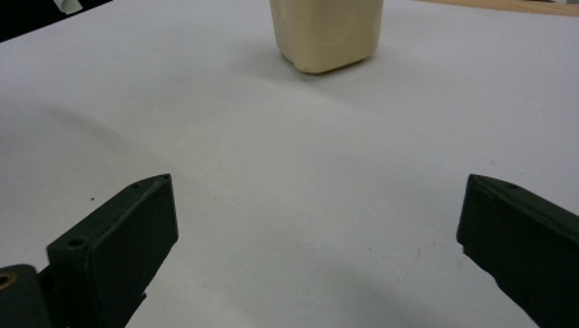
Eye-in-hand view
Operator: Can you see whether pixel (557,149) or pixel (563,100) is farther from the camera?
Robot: pixel (563,100)
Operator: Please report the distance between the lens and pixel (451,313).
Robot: 124 mm
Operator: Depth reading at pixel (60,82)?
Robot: 322 mm
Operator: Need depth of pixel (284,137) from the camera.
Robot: 215 mm
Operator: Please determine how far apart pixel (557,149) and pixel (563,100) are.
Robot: 56 mm
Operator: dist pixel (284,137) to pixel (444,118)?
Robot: 113 mm
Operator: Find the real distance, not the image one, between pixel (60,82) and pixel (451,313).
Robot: 404 mm
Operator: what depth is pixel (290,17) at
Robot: 234 mm
